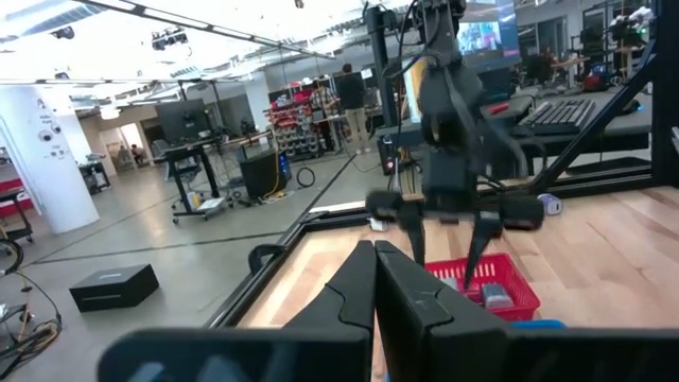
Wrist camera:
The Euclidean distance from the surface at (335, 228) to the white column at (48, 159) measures 17.1 ft.
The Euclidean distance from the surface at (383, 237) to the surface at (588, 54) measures 16.6 ft.
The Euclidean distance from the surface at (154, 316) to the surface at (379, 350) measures 7.8 ft.
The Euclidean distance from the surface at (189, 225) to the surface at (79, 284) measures 4.9 ft.
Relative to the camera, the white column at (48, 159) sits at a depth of 14.3 ft.
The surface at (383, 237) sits 2.3 ft from the camera.
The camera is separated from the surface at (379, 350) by 1.3 ft.
